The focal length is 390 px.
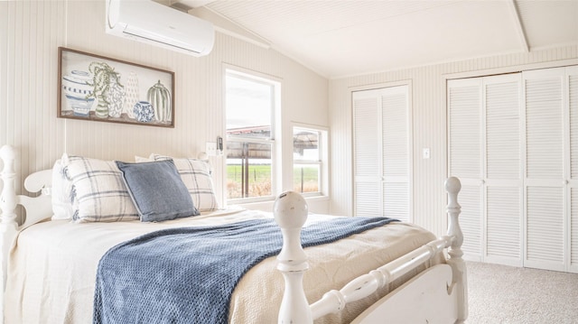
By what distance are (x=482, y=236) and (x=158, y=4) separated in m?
3.61

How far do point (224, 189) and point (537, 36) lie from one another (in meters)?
3.08

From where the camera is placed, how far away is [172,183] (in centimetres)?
237

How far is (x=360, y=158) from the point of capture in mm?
4754

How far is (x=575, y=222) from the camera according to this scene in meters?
3.58

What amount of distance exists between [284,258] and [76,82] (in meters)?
2.24

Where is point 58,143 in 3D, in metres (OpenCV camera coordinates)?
(-1.44, -0.12, 2.46)

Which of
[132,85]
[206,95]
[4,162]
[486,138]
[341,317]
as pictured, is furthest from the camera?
[486,138]

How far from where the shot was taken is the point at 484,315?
2.60m

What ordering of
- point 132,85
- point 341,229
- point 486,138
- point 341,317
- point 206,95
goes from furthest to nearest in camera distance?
point 486,138 → point 206,95 → point 132,85 → point 341,229 → point 341,317

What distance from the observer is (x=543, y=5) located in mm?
2951

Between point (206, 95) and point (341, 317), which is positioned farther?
point (206, 95)

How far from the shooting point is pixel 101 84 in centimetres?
266

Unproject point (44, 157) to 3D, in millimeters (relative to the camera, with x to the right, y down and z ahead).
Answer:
(-1485, -27, 2398)

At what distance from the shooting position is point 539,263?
146 inches

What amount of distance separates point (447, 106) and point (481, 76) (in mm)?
432

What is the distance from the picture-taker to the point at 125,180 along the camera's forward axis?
225cm

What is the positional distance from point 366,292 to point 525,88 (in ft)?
11.4

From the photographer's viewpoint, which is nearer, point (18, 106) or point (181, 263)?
point (181, 263)

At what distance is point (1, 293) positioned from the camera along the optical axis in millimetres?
2074

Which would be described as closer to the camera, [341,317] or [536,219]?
[341,317]

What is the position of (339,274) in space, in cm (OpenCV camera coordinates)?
(16, 36, 127)

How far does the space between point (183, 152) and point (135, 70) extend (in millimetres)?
713
